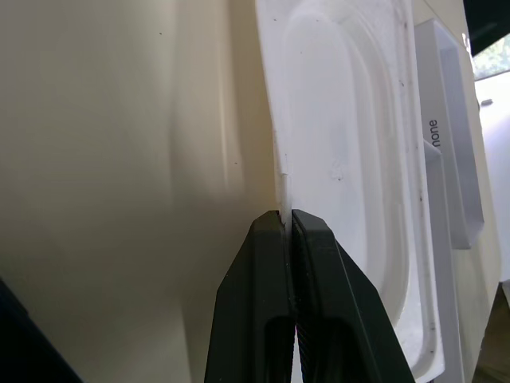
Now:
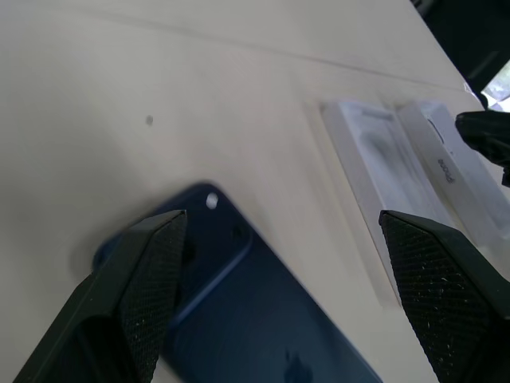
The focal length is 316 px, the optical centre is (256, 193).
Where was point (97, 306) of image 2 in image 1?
on the gripper
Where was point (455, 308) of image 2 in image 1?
on the gripper
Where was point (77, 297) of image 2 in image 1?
on the gripper
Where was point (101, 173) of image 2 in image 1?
out of view
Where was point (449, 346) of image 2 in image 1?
on the gripper
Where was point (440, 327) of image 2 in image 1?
on the gripper
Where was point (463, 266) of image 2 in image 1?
on the gripper
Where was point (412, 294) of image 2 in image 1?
on the gripper
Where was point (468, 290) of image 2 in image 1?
on the gripper
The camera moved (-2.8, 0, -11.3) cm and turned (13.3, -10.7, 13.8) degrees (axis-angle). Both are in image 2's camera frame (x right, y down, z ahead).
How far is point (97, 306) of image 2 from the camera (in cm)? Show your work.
Same point in image 1: it moves with the camera, so can't triangulate
Depth ≈ 5.7 cm
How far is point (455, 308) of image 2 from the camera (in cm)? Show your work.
Same point in image 1: it moves with the camera, so can't triangulate
Depth ≈ 6.6 cm
